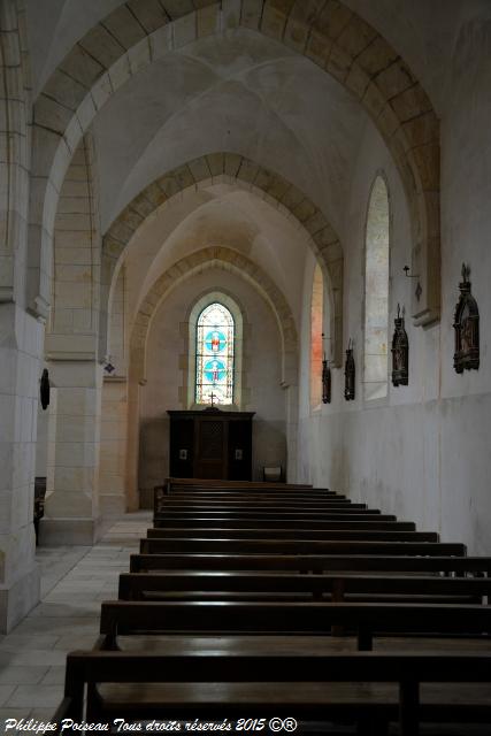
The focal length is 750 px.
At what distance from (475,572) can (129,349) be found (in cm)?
1275

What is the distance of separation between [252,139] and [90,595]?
7.55m

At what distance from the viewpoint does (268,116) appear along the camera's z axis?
36.6 ft

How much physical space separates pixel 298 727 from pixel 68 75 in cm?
596

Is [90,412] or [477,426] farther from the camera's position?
[90,412]

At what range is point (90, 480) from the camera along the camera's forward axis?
10.9 m

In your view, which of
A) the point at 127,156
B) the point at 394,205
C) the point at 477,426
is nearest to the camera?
the point at 477,426

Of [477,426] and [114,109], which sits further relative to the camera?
[114,109]

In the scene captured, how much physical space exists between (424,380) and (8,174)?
4.22 metres

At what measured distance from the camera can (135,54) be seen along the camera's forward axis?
7.21 m

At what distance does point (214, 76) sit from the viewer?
10.1m

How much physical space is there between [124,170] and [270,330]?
9.24 metres

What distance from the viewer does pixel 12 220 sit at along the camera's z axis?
614 centimetres

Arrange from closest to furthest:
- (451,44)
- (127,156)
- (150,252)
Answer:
(451,44), (127,156), (150,252)

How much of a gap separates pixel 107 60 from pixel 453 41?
314cm

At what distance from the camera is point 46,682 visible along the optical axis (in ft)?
15.2

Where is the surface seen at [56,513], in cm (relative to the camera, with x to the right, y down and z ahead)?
(-272, 210, 1084)

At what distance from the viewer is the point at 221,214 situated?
1647cm

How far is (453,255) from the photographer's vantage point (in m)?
6.55

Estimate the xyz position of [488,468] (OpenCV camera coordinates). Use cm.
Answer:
(175, 73, 543)

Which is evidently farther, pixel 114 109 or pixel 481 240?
pixel 114 109

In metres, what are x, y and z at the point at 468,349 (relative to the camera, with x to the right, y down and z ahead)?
(1.71, -0.15, 5.76)

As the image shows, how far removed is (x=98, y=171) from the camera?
1037 cm
